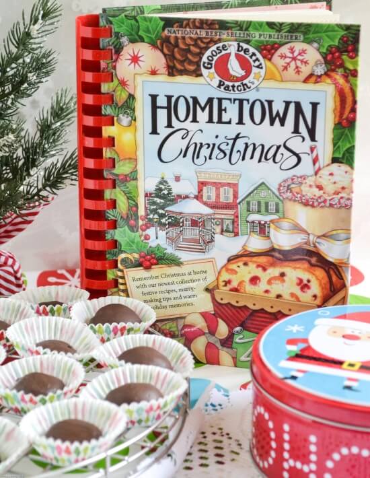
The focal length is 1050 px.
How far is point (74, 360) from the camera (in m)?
0.633
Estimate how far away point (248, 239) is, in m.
0.718
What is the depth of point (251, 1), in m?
0.758
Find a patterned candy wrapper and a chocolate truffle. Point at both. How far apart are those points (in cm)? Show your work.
Patterned candy wrapper: at (77, 412), depth ≈ 59.1 cm
Chocolate truffle: at (133, 393), depth ≈ 59.9 cm
Difference across the image ≈ 3.2 cm
Depth difference = 59.9 - 59.1 = 0.8 cm
Distance = √(difference across the image² + depth difference²) = √(3.2² + 0.8²) = 3.3 cm
